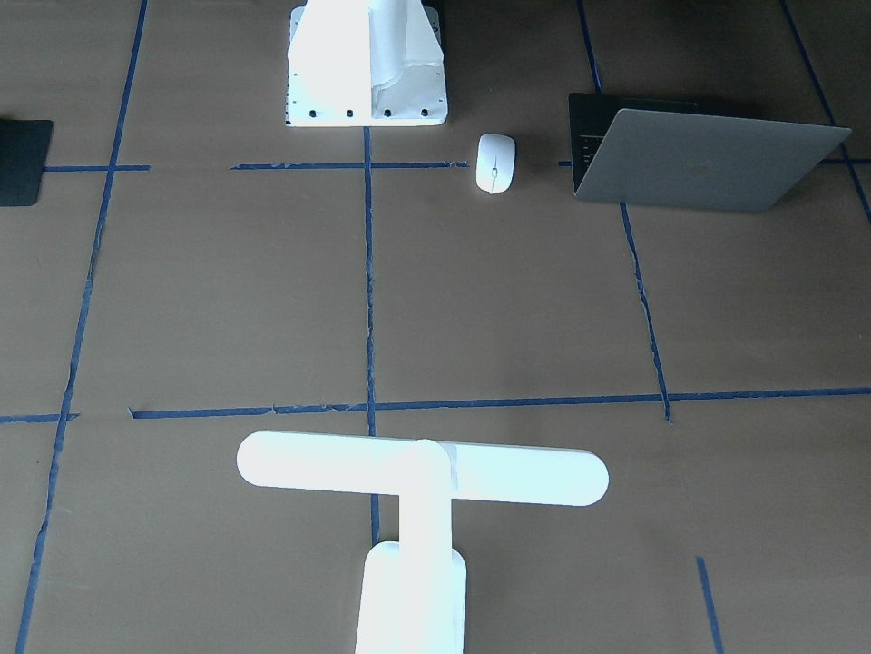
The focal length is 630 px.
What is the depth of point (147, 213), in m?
0.943
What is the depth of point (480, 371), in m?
0.865
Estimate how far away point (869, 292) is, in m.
0.941
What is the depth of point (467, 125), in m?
1.037
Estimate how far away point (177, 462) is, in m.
0.792
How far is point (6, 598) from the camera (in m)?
0.725
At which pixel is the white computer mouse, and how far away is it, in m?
(494, 173), 0.973 m
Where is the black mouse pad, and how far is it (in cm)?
(23, 144), 98.3 cm
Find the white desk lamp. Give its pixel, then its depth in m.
(414, 589), 0.425 m
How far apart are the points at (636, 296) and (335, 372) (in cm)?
45.3
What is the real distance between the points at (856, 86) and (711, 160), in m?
0.512
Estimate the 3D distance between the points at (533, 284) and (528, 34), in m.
0.511
